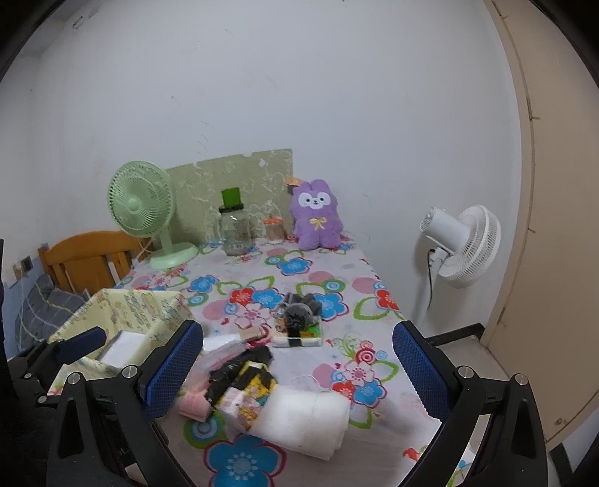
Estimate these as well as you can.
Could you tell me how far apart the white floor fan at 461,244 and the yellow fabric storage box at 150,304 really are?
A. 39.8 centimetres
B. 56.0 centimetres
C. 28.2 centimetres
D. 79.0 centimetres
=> D
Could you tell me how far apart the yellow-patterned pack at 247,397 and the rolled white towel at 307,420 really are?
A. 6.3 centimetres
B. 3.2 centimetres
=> A
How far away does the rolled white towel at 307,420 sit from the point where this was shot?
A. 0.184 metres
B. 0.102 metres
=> A
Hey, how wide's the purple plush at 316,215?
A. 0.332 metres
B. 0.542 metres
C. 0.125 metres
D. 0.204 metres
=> C
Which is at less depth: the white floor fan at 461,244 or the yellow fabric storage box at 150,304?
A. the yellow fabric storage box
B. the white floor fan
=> A
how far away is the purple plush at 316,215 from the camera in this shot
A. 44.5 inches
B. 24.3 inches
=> B
